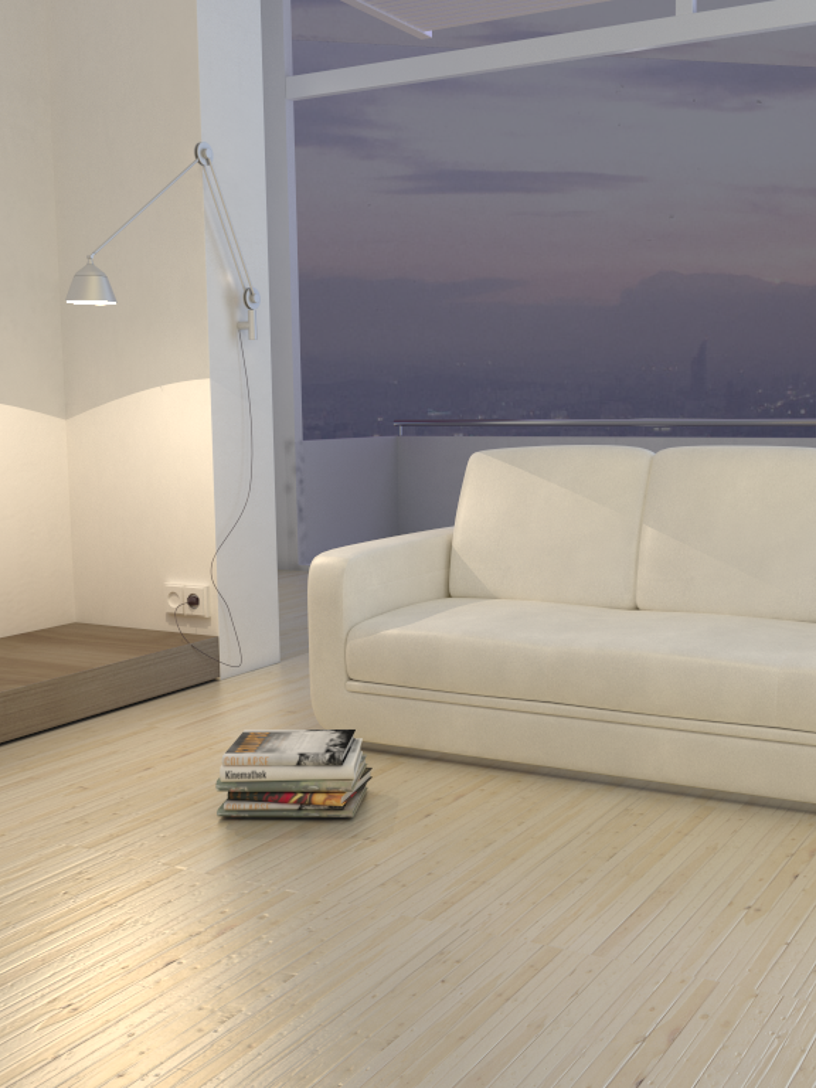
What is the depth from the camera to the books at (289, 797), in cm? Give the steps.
Edges: (225, 801), (369, 780)
True size parallel to the image plane: about 36.3 cm
Apparent size = sqrt((369 - 225)^2 + (801 - 780)^2) = 146 px
Focal length: about 1260 px
Depth = focal length * true size / apparent size = 1260 * 36.3 / 146 = 313.3 cm
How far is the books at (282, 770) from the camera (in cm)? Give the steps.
Edges: (220, 778), (361, 749)
True size parallel to the image plane: about 35.9 cm
Apparent size = sqrt((361 - 220)^2 + (778 - 749)^2) = 144 px
Depth = focal length * true size / apparent size = 1260 * 35.9 / 144 = 314.1 cm
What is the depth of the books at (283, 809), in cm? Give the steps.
Edges: (217, 815), (366, 796)
True size parallel to the image plane: about 37.4 cm
Apparent size = sqrt((366 - 217)^2 + (815 - 796)^2) = 150 px
Depth = focal length * true size / apparent size = 1260 * 37.4 / 150 = 314.2 cm
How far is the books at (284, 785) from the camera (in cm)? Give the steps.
Edges: (218, 790), (371, 767)
True size parallel to the image plane: about 38.5 cm
Apparent size = sqrt((371 - 218)^2 + (790 - 767)^2) = 155 px
Depth = focal length * true size / apparent size = 1260 * 38.5 / 155 = 313.0 cm
